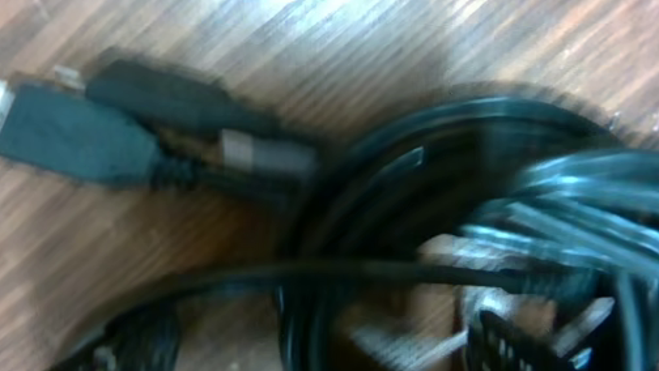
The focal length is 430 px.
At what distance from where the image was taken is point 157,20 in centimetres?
8.2

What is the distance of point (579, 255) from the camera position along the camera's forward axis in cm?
9.0

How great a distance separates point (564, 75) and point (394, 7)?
3.9 centimetres

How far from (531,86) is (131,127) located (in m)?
0.08

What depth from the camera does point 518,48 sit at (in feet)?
0.29

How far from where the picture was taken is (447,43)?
0.285ft

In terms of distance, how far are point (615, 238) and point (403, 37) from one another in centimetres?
6.1

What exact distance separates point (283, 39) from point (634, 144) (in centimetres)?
8.1

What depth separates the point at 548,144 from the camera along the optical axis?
87 millimetres

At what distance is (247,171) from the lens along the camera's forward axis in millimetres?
87

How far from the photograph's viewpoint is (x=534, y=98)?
0.09 m

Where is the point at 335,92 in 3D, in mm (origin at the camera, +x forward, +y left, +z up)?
(88, -1, 19)

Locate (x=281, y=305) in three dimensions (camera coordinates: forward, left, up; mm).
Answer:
(90, 10, -25)

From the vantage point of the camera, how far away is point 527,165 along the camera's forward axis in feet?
0.27

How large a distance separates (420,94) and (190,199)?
54 mm

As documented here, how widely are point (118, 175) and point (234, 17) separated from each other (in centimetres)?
3.9

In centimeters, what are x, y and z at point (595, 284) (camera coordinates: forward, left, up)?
(9.4, -5.9, -2.2)

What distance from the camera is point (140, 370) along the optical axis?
0.08 m
